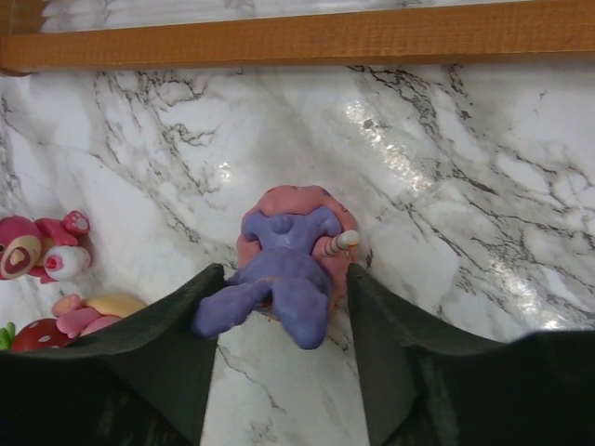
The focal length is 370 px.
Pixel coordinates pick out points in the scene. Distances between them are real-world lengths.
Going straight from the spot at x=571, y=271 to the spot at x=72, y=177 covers 28.1 centimeters.
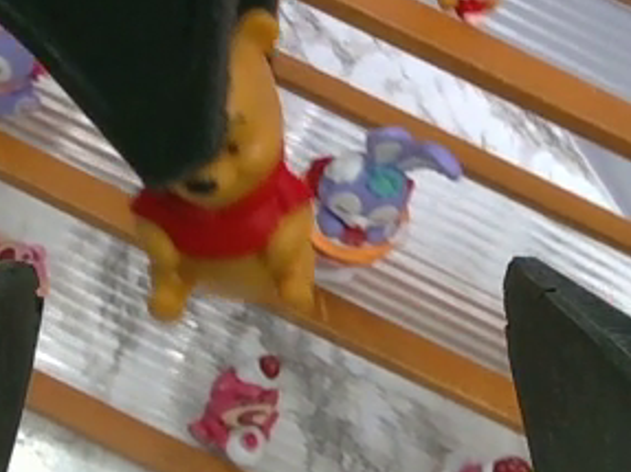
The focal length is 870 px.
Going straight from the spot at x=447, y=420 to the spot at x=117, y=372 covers 20.6 centimeters.
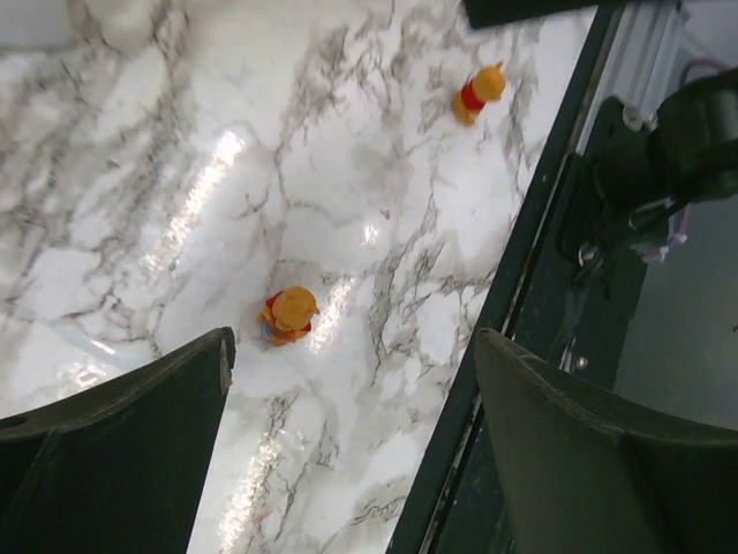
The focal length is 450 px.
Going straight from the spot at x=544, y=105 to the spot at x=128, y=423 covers 45.8 centimeters.
